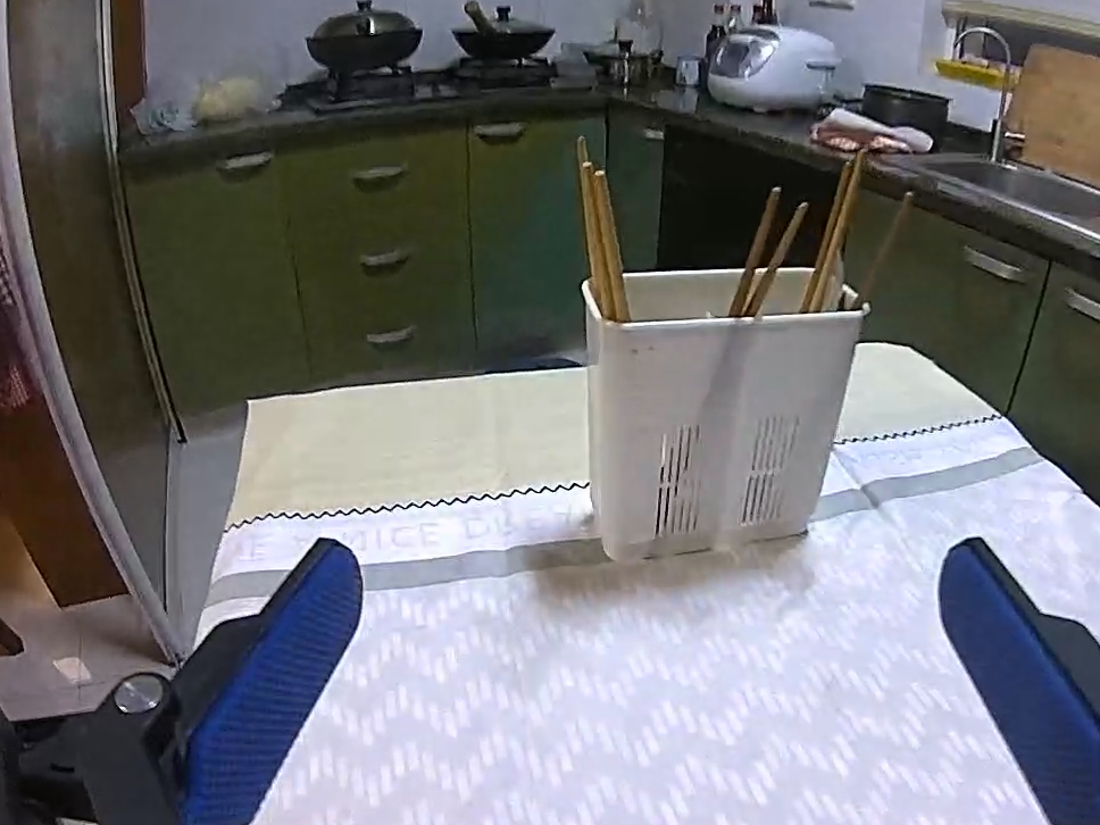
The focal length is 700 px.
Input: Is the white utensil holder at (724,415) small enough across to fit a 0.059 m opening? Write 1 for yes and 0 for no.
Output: 0
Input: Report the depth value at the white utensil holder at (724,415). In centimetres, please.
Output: 36.1 cm.
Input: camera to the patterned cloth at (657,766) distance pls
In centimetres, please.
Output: 28.0 cm.
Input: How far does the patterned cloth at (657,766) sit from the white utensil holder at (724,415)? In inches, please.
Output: 7.1 in.
